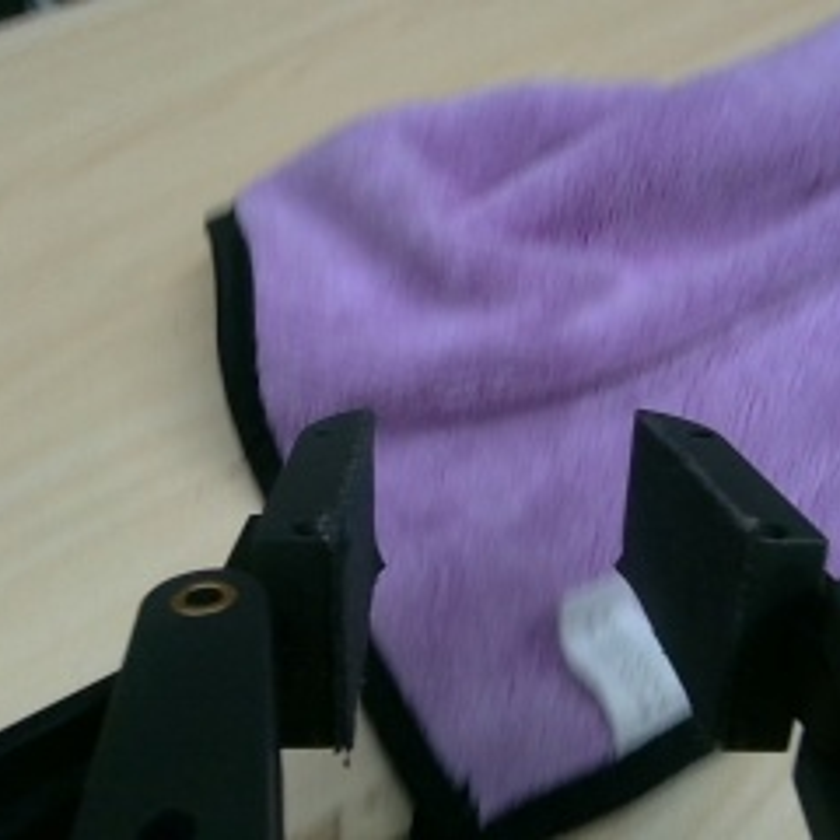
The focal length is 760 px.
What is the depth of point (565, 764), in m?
0.144
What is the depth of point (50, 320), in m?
0.218
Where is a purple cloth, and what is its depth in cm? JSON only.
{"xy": [827, 250], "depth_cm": 21.5}
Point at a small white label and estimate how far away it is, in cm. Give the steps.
Location: (610, 645)
Edge pixels: (582, 590), (654, 734)
Apparent size = √((654 − 582)² + (734 − 590)²) = 161 px
Physical size ≈ 3.1 cm
Depth = focal length × physical size / apparent size = 760 × 3.1 / 161 = 14.6 cm
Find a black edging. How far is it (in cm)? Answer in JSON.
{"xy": [575, 803], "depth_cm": 14.0}
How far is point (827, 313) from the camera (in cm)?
20.6
